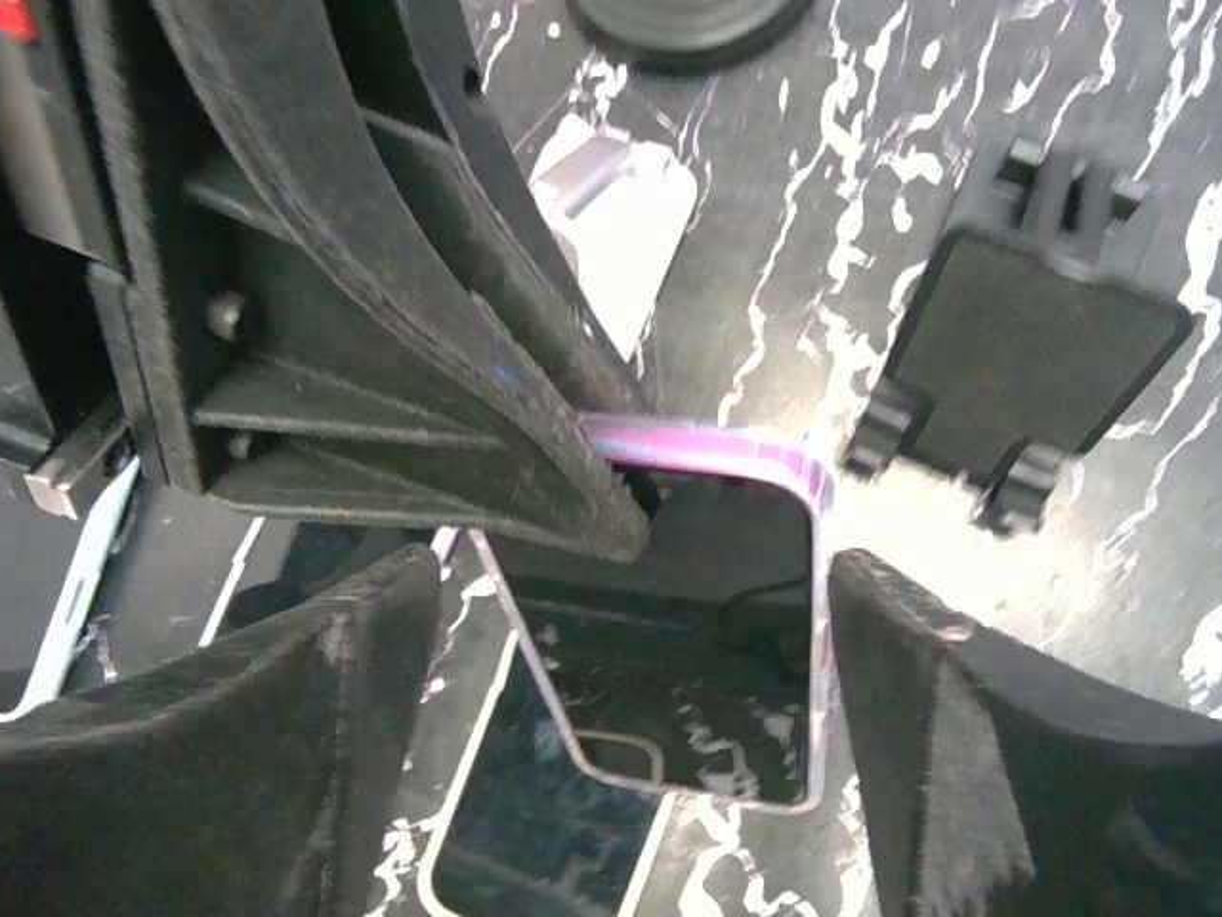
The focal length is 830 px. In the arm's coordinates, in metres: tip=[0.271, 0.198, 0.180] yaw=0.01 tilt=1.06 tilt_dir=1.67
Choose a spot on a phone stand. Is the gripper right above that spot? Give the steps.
Phone stand: pixel (1033, 342)
Going straight down, the gripper lands at: (639, 568)
Offset right in the picture ≈ 0.100 m
Offset up in the picture ≈ 0.067 m
Picture right, in the arm's axes = (cos(yaw), sin(yaw)) = (cos(0.01), sin(0.01)) = (1.000, 0.010)
Picture up, in the arm's axes = (-sin(yaw), cos(yaw)) = (-0.010, 1.000)
Move = offset right × picture right + offset up × picture up = 0.100 × (1.000, 0.010) + 0.067 × (-0.010, 1.000) = (0.099, 0.068) m
New position = tip + move = (0.271, 0.198) + (0.099, 0.068) = (0.370, 0.266) m
Length of the move = √(0.099² + 0.068²) = 0.120 m
Lined up (within 0.02 m)? 0.120 ≥ 0.02, so no
